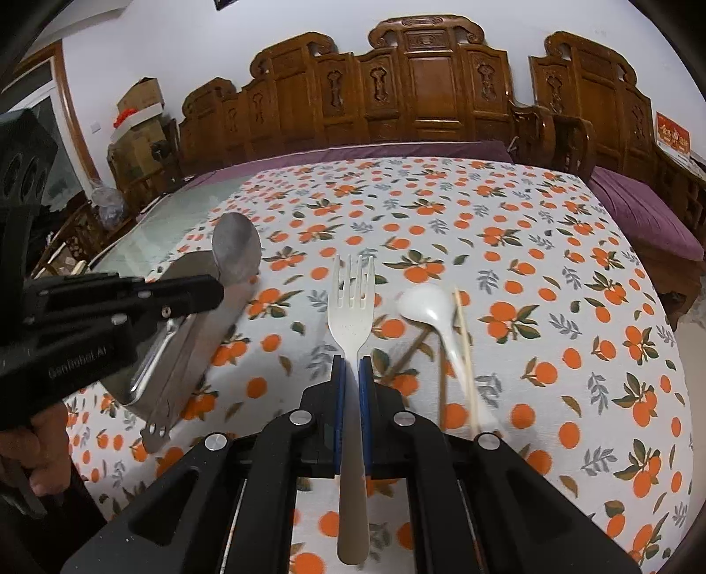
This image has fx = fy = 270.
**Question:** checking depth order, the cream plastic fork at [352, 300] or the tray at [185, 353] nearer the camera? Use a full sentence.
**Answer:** Between the cream plastic fork at [352, 300] and the tray at [185, 353], the one more in the foreground is the cream plastic fork.

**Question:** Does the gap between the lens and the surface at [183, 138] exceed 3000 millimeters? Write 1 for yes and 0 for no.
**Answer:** 0

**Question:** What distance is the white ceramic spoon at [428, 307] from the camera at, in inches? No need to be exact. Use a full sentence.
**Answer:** The distance from the camera to the white ceramic spoon at [428, 307] is 9 inches.

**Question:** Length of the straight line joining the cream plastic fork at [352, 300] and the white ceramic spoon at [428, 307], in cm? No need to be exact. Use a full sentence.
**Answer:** In the real scene, the cream plastic fork at [352, 300] and the white ceramic spoon at [428, 307] are separated by 10 centimeters, point to point.

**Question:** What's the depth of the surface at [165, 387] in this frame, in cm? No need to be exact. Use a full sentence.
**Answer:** The camera is separated from the surface at [165, 387] by 19 centimeters.

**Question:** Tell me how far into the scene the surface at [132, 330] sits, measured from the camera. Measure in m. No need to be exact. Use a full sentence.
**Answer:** The surface at [132, 330] sits 0.08 meters from the camera.

